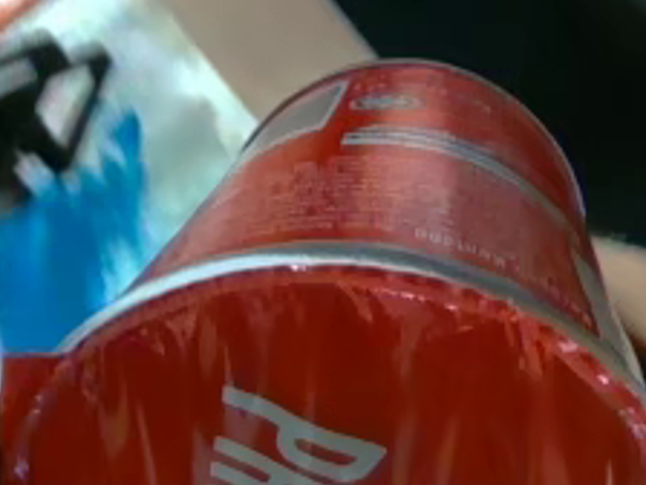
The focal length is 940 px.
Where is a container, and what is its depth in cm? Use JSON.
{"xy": [338, 446], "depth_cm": 8.2}
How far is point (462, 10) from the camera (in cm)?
34.8
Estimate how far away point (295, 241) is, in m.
0.086
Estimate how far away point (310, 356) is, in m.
0.082
